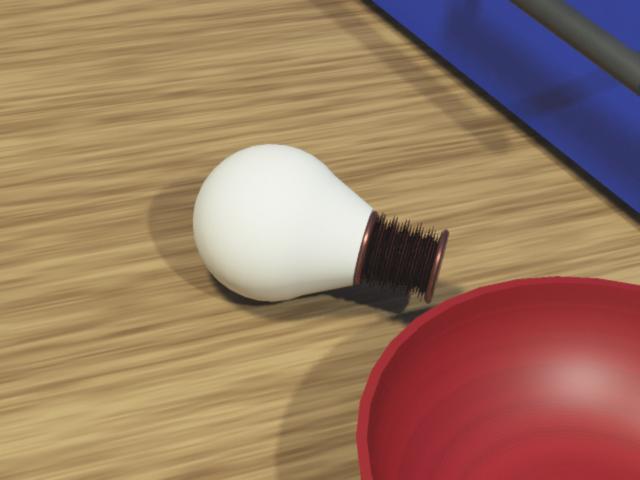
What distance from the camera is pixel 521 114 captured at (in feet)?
1.956

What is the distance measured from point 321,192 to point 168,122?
0.379 feet

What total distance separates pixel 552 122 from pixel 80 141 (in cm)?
17.9

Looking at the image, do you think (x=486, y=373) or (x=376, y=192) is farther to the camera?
(x=376, y=192)

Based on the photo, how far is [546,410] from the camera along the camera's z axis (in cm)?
47.7

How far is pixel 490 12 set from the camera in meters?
0.592

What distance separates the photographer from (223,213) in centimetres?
48.1

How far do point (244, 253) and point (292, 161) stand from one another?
0.034 metres

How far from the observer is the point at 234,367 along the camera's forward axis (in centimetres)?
48.6

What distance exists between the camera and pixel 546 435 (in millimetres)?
474

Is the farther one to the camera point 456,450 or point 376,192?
point 376,192

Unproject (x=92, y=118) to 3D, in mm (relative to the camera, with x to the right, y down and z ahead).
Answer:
(-86, -46, 576)

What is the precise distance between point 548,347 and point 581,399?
1.9 cm

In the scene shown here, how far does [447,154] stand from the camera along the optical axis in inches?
23.16

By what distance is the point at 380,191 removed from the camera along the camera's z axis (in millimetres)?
565

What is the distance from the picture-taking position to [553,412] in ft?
1.565

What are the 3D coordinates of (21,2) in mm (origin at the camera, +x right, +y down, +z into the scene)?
(-123, -98, 629)

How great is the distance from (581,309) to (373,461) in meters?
0.096

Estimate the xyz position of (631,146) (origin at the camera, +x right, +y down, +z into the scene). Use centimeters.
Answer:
(11.3, -3.4, 55.4)

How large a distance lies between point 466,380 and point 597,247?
4.42 inches

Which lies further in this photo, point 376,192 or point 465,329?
point 376,192
